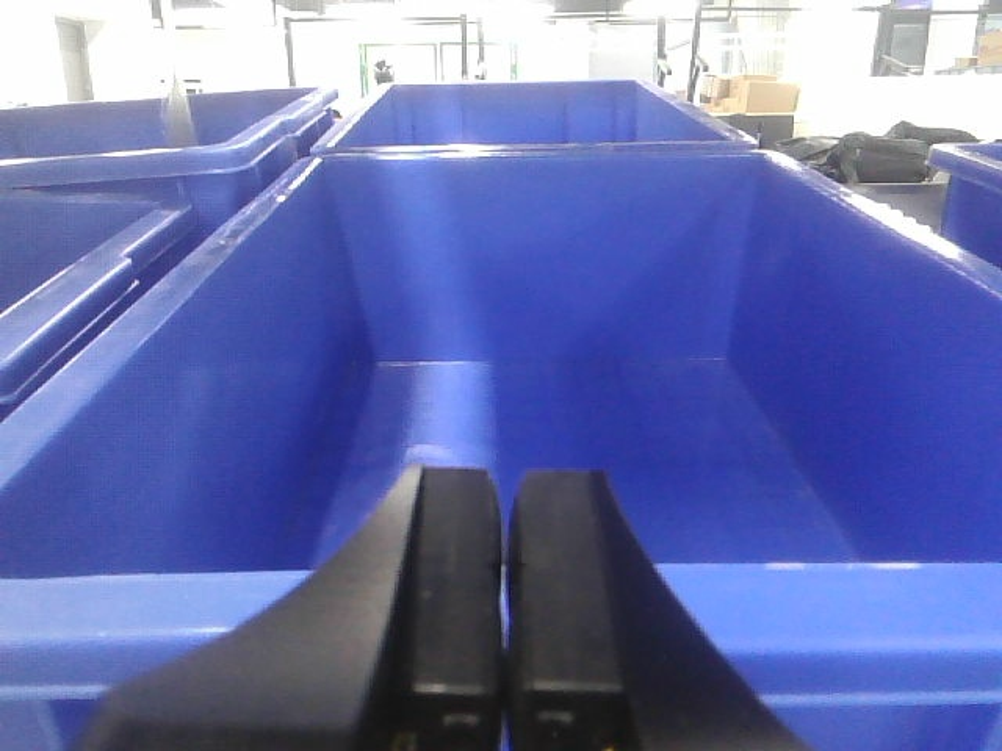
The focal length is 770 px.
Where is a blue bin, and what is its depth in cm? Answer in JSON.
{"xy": [580, 113], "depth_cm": 98.5}
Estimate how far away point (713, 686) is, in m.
0.069
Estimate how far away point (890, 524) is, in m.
0.375
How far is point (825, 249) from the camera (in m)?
0.451
